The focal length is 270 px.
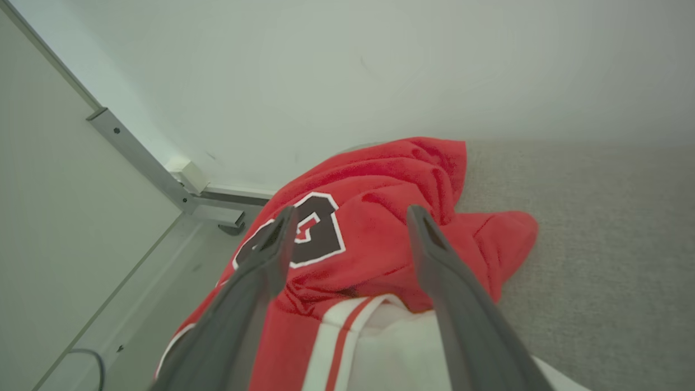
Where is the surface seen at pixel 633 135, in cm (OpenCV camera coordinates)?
(36.0, -7.7, 32.6)

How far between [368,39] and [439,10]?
0.307 feet

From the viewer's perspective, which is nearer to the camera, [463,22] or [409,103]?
[463,22]

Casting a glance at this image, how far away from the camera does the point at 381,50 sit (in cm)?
37.1

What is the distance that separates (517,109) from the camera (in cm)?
35.9

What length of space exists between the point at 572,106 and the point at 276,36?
0.410 meters

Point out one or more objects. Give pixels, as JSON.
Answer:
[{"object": "crumpled red garment", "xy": [382, 238]}, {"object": "grey worktop", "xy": [606, 228]}]

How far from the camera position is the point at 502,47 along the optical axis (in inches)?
12.66

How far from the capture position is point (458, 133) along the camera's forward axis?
15.97 inches

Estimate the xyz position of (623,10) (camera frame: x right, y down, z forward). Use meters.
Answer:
(0.281, -0.190, 0.262)

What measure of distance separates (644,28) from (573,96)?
0.286 feet

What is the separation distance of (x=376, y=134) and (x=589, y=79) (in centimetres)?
28.2

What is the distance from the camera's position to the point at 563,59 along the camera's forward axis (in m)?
0.307

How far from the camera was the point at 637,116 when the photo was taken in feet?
1.029

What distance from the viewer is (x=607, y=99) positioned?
315mm

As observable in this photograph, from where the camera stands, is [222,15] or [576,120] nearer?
[576,120]

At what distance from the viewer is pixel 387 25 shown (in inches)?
13.77
